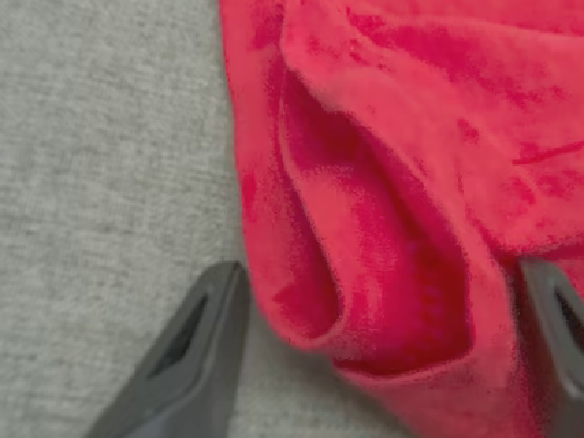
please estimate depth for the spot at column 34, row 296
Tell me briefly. The camera is 9.7 centimetres from the spot at column 34, row 296.
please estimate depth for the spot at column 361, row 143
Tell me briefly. Close to 10.3 centimetres.
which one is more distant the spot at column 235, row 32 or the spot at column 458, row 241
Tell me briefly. The spot at column 235, row 32, it's more distant.
